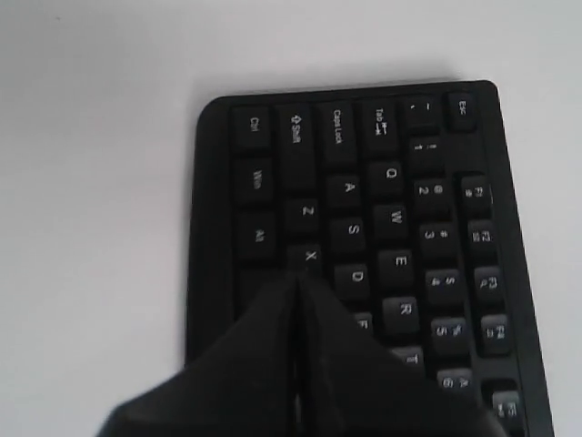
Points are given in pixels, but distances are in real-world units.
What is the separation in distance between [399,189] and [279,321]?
123 millimetres

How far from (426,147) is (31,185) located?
0.179 metres

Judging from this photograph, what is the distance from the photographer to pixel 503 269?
0.191 m

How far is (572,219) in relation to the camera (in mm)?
220

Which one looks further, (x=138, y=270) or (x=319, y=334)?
(x=138, y=270)

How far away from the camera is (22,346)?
7.57 inches

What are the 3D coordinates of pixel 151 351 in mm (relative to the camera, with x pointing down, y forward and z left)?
(65, 194, 60)

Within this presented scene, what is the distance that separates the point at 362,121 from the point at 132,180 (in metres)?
0.109

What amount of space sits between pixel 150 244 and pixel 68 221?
3.8cm

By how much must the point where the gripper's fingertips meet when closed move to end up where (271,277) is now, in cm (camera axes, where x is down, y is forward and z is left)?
(-0.2, 6.5, 0.9)

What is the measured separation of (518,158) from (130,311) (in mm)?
197

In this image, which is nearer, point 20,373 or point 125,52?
point 20,373

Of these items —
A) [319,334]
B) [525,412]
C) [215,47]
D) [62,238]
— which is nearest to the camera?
[319,334]

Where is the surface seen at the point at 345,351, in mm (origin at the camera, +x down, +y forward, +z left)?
(25, 75, -9)

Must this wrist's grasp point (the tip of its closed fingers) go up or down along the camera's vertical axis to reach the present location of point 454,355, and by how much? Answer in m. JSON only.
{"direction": "down", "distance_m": 0.029}

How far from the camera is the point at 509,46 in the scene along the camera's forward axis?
23.4cm

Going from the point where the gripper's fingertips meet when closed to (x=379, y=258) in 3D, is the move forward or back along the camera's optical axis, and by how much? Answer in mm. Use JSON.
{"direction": "forward", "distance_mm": 68}

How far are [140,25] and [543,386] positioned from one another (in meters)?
0.242

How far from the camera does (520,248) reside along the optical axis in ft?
0.639

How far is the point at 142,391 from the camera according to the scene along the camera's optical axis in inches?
7.54

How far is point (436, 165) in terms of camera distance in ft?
0.651

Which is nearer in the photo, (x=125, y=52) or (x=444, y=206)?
(x=444, y=206)

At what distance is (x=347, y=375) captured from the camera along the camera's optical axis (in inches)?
2.62

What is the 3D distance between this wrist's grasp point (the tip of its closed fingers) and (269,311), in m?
0.032

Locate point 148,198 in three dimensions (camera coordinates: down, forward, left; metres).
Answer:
(-0.001, 0.207, 0.065)

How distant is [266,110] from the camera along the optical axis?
0.202m

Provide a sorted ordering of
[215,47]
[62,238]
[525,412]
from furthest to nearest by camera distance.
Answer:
[215,47]
[62,238]
[525,412]
